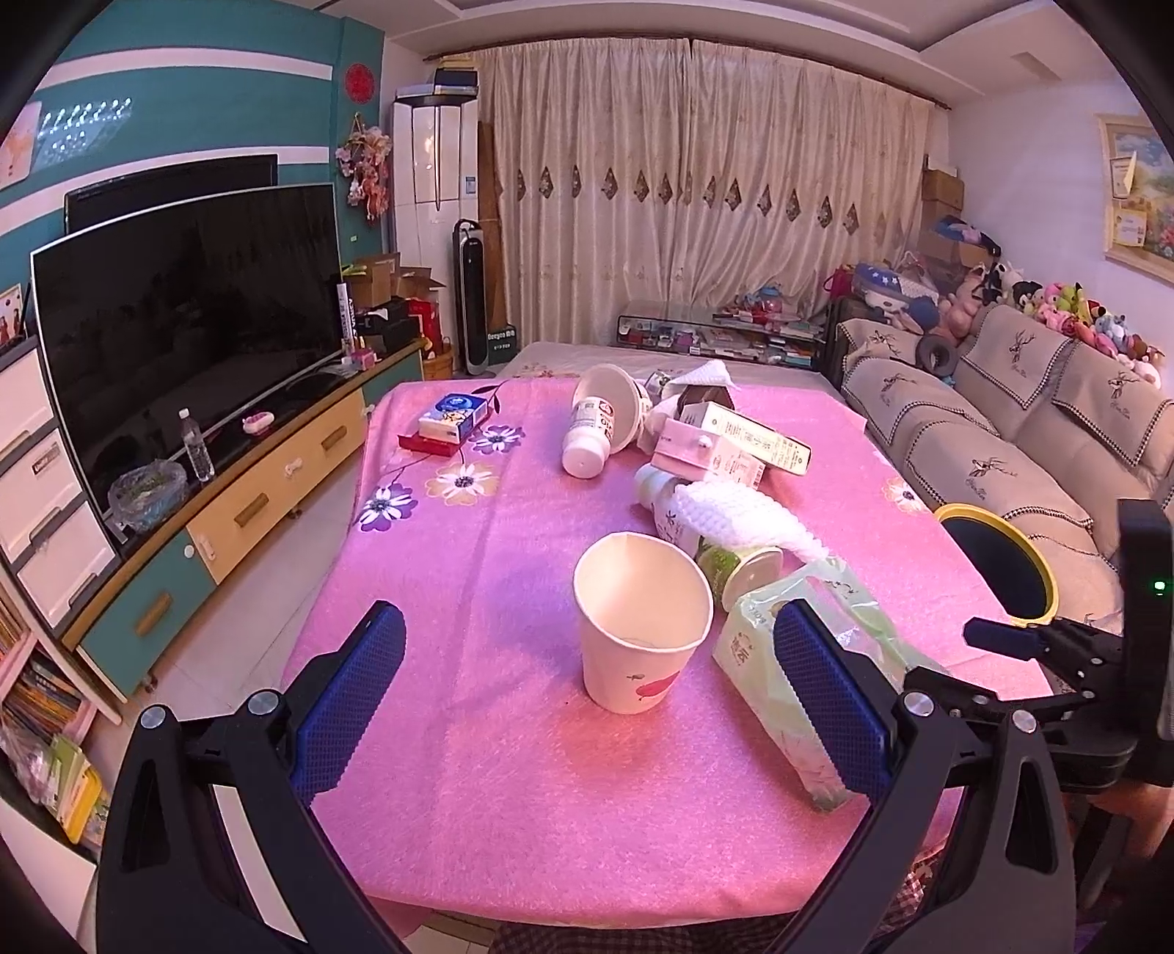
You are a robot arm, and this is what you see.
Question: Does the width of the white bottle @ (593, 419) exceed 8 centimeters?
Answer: Nope.

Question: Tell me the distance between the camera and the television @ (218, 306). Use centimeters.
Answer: 112.2

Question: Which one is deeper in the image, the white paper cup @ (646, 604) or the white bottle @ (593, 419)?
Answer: white bottle

